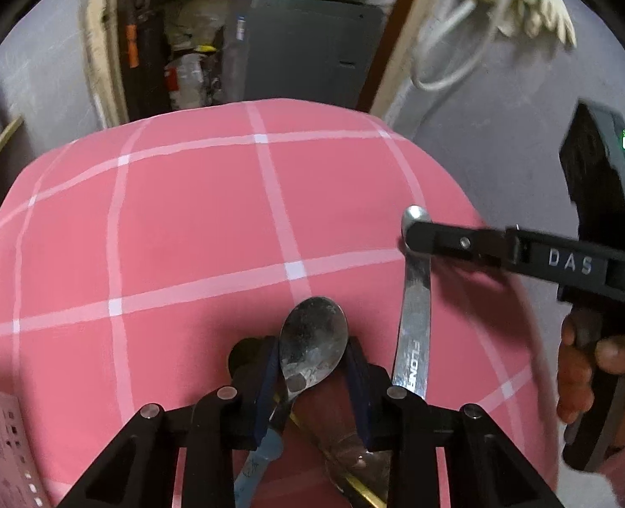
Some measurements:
- closer to viewer point (247, 291) vs point (330, 222): point (247, 291)
- far object point (373, 107) vs the long flat steel handle: point (373, 107)
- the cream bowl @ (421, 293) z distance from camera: not found
- pink checked tablecloth (x, y): (197, 221)
- point (134, 125) z-depth: 191 mm
